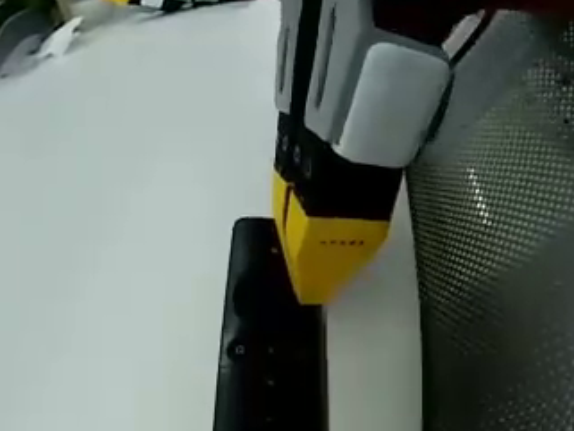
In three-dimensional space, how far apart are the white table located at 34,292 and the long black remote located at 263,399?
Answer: I get 13.2 cm.
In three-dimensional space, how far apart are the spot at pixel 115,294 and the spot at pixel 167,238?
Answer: I get 3.9 cm.
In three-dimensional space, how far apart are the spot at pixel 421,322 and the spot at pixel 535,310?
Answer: I get 5.7 cm.
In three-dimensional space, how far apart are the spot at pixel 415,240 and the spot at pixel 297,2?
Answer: I get 13.5 cm.
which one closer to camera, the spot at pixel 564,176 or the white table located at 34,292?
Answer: It looks like the spot at pixel 564,176 is nearer.
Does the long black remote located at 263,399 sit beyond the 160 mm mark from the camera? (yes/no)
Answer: no
